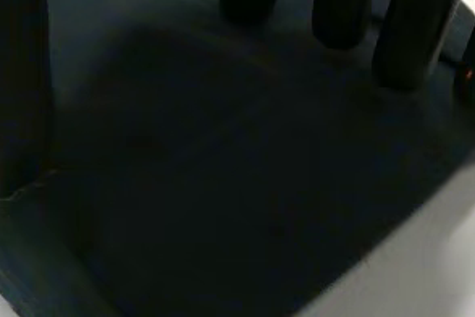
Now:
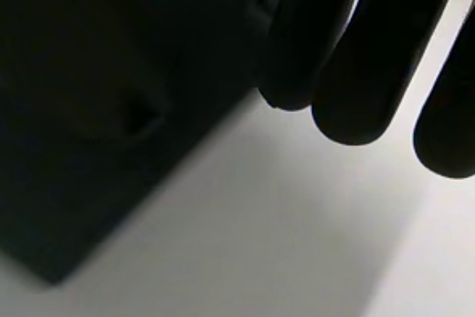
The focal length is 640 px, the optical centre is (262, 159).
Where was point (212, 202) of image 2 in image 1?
out of view
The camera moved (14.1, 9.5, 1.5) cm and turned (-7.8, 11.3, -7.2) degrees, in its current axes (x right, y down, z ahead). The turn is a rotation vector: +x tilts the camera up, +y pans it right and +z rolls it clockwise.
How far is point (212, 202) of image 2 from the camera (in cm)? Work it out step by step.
In image 1: out of view, so can't triangulate
Depth by eye ≈ 16.9 cm
